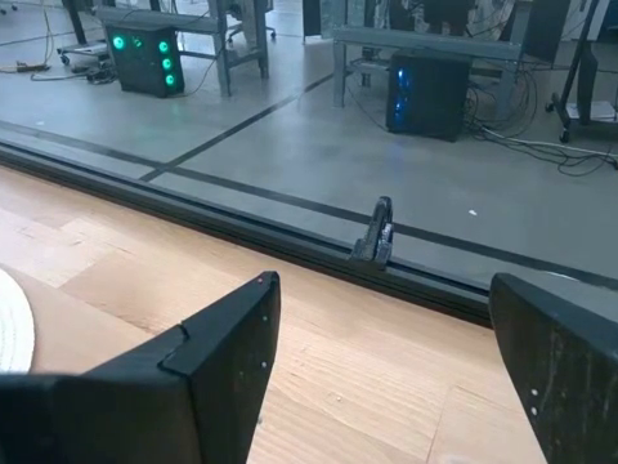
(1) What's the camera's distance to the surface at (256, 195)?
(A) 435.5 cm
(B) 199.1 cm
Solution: (B)
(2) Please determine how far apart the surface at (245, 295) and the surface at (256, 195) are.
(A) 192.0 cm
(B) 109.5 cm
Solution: (A)
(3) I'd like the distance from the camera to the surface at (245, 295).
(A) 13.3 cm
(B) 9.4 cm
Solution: (B)
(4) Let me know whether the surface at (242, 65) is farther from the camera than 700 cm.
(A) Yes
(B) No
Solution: (B)
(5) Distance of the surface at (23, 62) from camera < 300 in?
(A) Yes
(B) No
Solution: (A)
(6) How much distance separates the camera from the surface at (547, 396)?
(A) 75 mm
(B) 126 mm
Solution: (A)
